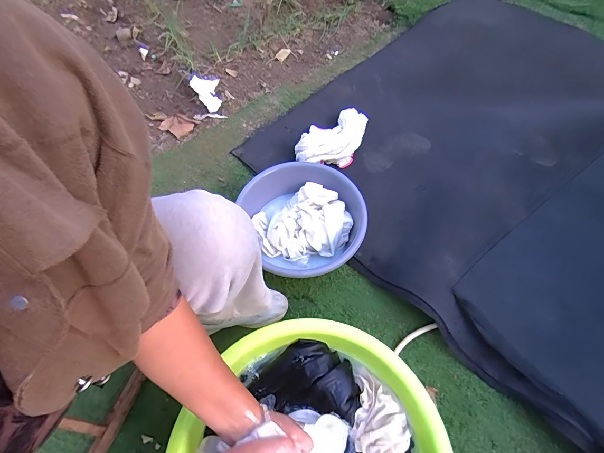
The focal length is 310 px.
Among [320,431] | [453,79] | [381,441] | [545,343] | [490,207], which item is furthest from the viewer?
[453,79]

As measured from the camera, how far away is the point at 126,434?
2.281ft

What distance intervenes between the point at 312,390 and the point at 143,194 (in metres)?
0.510

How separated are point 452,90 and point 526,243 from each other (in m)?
0.768

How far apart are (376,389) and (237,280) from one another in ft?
1.282

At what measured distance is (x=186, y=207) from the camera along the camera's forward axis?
0.402 meters

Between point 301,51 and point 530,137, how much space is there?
101.8 cm

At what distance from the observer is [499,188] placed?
1.077m

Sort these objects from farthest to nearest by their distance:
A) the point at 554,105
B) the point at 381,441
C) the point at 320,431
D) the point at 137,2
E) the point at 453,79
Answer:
1. the point at 137,2
2. the point at 453,79
3. the point at 554,105
4. the point at 381,441
5. the point at 320,431

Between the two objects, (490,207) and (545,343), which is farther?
(490,207)

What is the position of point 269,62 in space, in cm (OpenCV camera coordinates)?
(-14.7, -73.4, 140.0)

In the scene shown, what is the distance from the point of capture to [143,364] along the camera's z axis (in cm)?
38.9

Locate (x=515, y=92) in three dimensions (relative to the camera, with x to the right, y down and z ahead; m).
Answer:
(0.855, -0.539, 1.257)

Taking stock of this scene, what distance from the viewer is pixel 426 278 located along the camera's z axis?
85.8 centimetres

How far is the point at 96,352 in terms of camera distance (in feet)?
0.963

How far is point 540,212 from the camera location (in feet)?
3.306

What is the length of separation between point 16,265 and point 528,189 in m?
1.293

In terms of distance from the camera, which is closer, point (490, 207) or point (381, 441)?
point (381, 441)

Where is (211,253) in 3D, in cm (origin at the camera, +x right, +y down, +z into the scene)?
(-11.4, 3.4, 39.7)

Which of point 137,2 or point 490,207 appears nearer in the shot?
point 490,207

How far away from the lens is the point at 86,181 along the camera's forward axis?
0.215m

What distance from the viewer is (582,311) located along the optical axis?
2.592 feet

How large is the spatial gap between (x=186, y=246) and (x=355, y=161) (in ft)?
2.863
